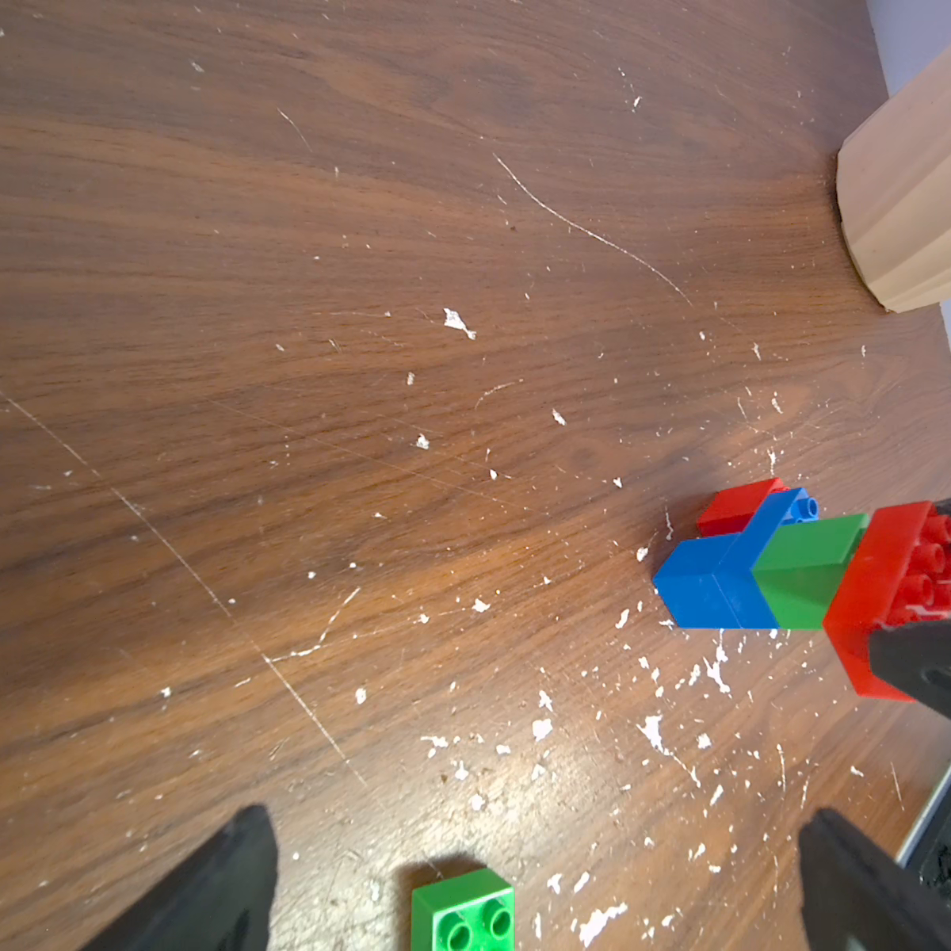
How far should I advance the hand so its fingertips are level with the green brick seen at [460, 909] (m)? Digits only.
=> 0.041
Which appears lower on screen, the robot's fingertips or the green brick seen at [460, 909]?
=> the green brick seen at [460, 909]
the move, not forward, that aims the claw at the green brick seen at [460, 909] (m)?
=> left by 0.024 / down by 0.108
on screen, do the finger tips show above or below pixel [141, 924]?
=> above
